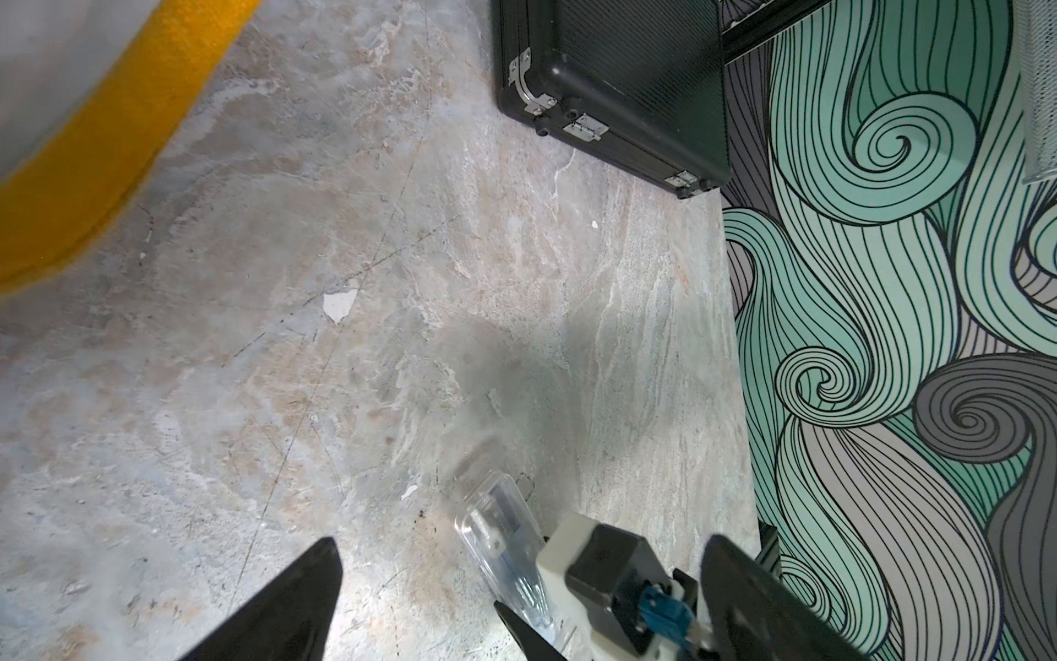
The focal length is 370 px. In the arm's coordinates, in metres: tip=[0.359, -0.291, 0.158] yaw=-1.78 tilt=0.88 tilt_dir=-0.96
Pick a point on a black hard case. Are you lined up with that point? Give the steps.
Black hard case: pixel (625, 60)
Spot straight below the gripper: (352, 462)
Error right in the picture ≈ 0.176 m
Error up in the picture ≈ 0.285 m
Picture right, in the arm's axes = (cos(yaw), sin(yaw)) = (cos(-1.78), sin(-1.78)) = (-0.208, -0.978)
Picture up, in the arm's axes = (-sin(yaw), cos(yaw)) = (0.978, -0.208)
Move = error right × picture right + error up × picture up = 0.176 × (-0.208, -0.978) + 0.285 × (0.978, -0.208) = (0.242, -0.231) m
New position = tip + move = (0.359, -0.291) + (0.242, -0.231) = (0.601, -0.522) m
Distance to move = √(0.242² + (-0.231)²) = 0.335 m
Lined up (within 0.02 m)? 0.335 ≥ 0.02, so no
